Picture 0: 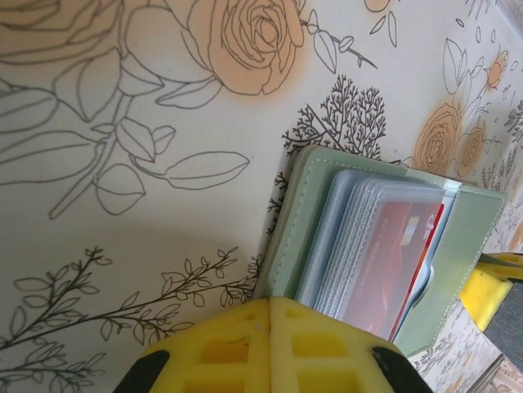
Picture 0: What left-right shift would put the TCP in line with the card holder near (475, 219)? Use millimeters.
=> right: 108 millimetres
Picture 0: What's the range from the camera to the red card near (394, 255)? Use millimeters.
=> approximately 107 millimetres
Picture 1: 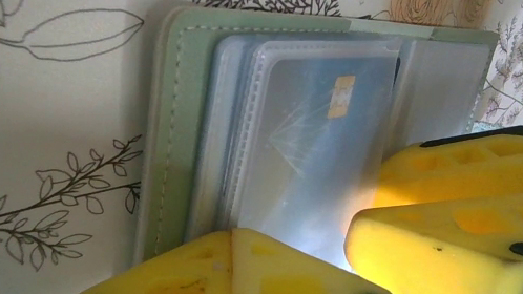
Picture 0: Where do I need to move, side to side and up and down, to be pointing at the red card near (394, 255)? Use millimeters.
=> right: 42 millimetres and up: 7 millimetres
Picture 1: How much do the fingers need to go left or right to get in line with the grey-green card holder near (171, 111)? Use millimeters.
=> left: 12 millimetres
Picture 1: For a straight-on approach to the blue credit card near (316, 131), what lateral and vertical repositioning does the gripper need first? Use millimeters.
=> right: 21 millimetres and up: 20 millimetres
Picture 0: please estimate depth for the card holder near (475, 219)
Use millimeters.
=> approximately 164 millimetres
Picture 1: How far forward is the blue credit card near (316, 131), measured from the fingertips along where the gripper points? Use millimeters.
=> approximately 19 millimetres
